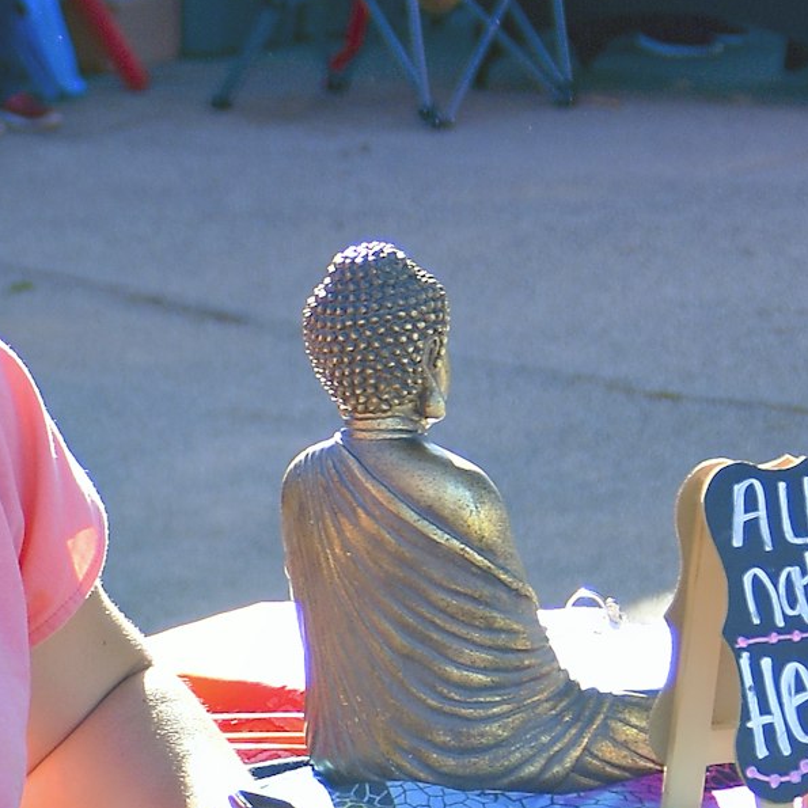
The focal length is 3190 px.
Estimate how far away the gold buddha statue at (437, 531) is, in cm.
228.1
